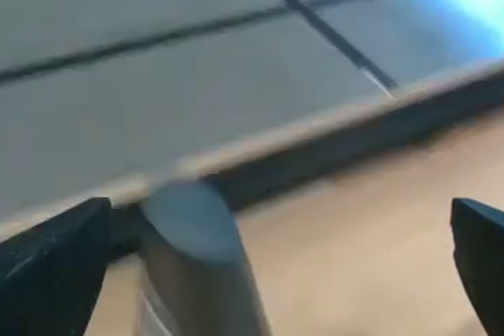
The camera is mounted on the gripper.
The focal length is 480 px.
Q1. If the image were rotated by two quarter turns, would the black frame rail seen at (361,126) sit on the right or left? Answer in JSON.
A1. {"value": "left"}

Q2. To bring the black frame rail seen at (361,126) within the gripper's grasp, should the gripper travel toward the camera image's right side? Answer in JSON.
A2. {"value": "yes"}

